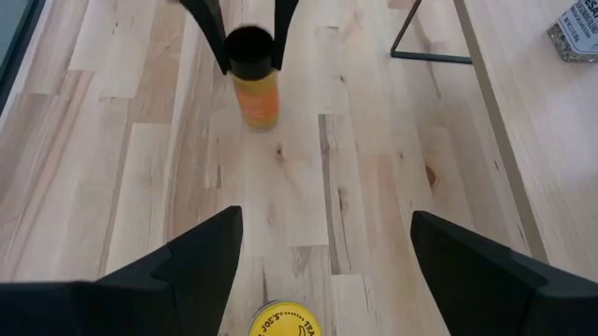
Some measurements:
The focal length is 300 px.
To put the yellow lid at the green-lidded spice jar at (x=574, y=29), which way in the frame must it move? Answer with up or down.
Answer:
Up.
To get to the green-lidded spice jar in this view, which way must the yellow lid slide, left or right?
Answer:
Right.
